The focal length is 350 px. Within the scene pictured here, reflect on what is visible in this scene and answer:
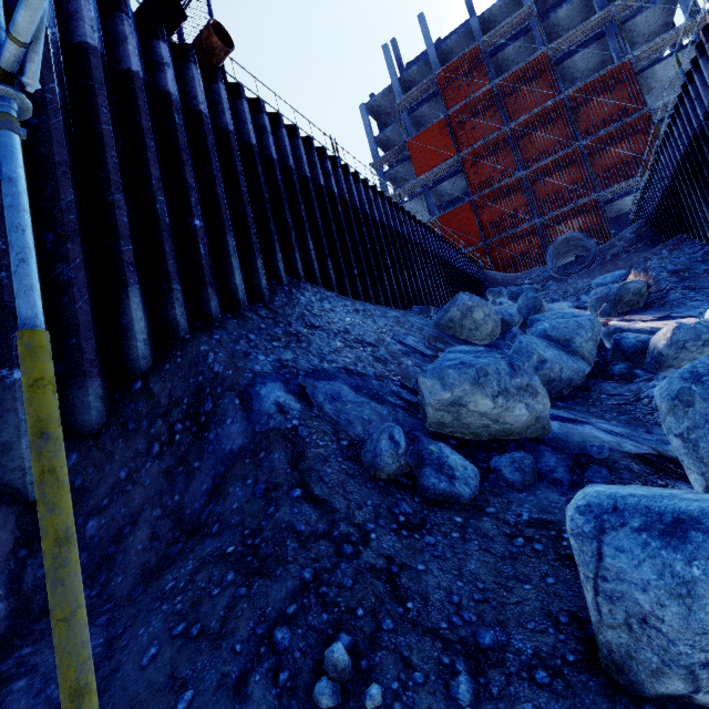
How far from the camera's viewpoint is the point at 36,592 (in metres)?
2.31

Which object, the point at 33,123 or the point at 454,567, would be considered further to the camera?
the point at 33,123

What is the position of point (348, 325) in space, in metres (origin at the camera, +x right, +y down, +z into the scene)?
(-0.09, -0.45, 5.47)

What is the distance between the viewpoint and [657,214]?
595 inches

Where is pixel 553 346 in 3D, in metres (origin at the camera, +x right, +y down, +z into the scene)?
(3.03, -0.13, 5.40)

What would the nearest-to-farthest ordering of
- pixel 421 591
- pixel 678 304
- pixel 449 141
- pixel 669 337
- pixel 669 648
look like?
pixel 669 648, pixel 421 591, pixel 669 337, pixel 678 304, pixel 449 141

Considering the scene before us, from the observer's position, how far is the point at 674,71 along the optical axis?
84.6 feet

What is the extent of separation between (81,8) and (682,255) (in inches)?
598

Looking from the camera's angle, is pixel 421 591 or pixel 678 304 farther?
pixel 678 304

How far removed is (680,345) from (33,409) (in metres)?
7.03

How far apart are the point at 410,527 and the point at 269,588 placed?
2.92 feet

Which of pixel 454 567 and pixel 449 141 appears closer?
pixel 454 567

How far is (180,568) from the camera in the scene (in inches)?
87.1

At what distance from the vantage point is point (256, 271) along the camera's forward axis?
5602 mm

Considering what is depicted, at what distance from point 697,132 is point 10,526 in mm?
15287

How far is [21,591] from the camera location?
230 cm

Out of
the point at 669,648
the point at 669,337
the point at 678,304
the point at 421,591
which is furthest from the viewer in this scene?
the point at 678,304

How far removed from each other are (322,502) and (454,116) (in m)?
36.0

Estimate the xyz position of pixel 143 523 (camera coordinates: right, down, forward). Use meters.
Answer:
(-1.58, 1.27, 2.66)

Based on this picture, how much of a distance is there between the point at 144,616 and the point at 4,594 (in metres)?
1.14

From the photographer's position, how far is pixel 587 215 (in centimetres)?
2525

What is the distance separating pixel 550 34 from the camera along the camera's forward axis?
29.7m

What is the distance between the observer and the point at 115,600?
2.19 metres
